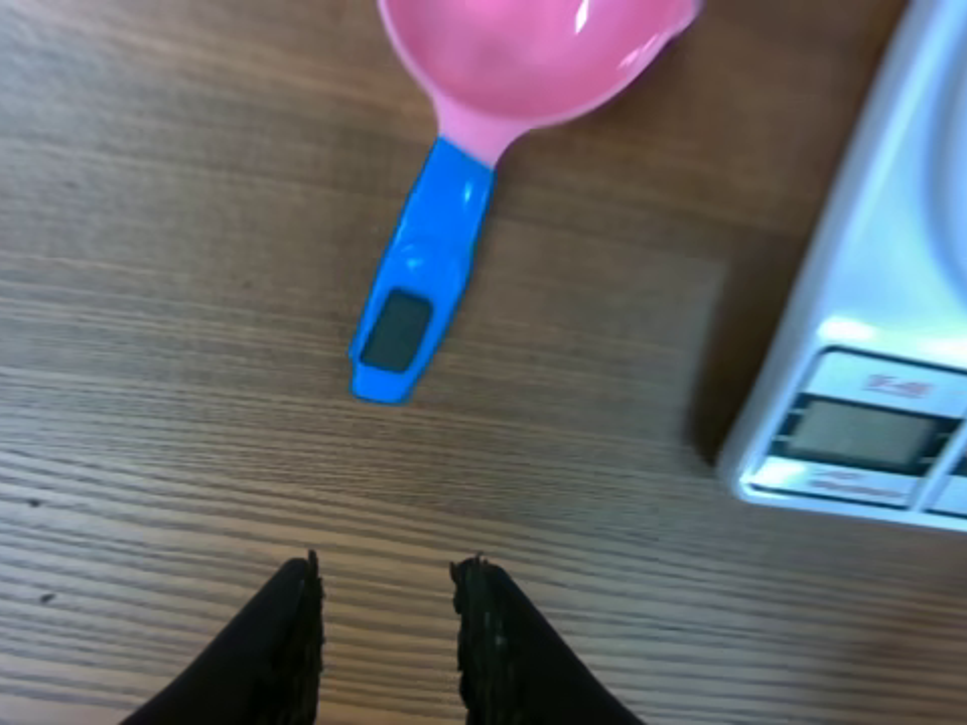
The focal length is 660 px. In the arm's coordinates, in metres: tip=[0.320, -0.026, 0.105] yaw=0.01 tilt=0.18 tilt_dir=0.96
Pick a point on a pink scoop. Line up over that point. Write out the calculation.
Pink scoop: at (518, 63)
Spot straight below the gripper: (364, 369)
Error right in the picture ≈ 0.040 m
Error up in the picture ≈ 0.084 m
Picture right, in the arm's axes = (cos(yaw), sin(yaw)) = (cos(0.01), sin(0.01)) = (1.000, 0.010)
Picture up, in the arm's axes = (-sin(yaw), cos(yaw)) = (-0.010, 1.000)
Move = error right * picture right + error up * picture up = 0.040 * (1.000, 0.010) + 0.084 * (-0.010, 1.000) = (0.039, 0.084) m
New position = tip + move = (0.320, -0.026) + (0.039, 0.084) = (0.359, 0.058) m
Distance to move = sqrt(0.039^2 + 0.084^2) = 0.093 m
Already lined up (within 0.02 m)? 0.093 >= 0.02, so no
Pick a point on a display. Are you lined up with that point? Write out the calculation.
Display: at (855, 433)
Spot straight below the gripper: (364, 369)
Error right in the picture ≈ 0.161 m
Error up in the picture ≈ -0.025 m
Picture right, in the arm's axes = (cos(yaw), sin(yaw)) = (cos(0.01), sin(0.01)) = (1.000, 0.010)
Picture up, in the arm's axes = (-sin(yaw), cos(yaw)) = (-0.010, 1.000)
Move = error right * picture right + error up * picture up = 0.161 * (1.000, 0.010) + (-0.025) * (-0.010, 1.000) = (0.161, -0.023) m
New position = tip + move = (0.320, -0.026) + (0.161, -0.023) = (0.481, -0.049) m
Distance to move = sqrt(0.161^2 + (-0.023)^2) = 0.163 m
Lined up (within 0.02 m)? 0.163 >= 0.02, so no
